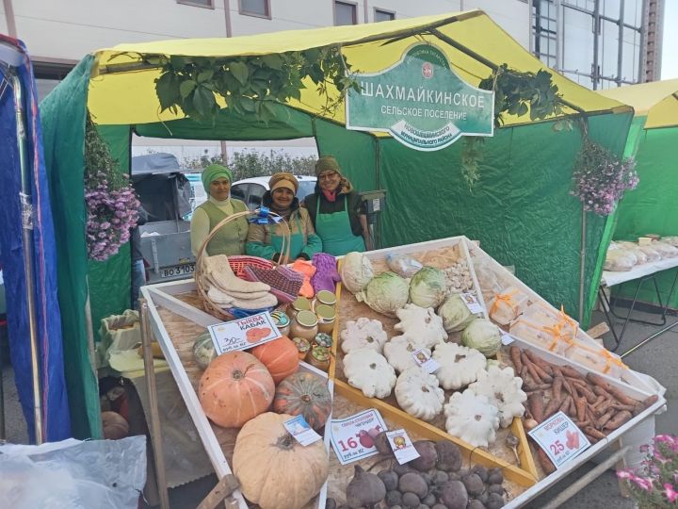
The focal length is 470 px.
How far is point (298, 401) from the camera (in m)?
2.262
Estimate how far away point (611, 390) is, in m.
3.108
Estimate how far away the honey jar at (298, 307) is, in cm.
278.7
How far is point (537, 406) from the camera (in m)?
2.844
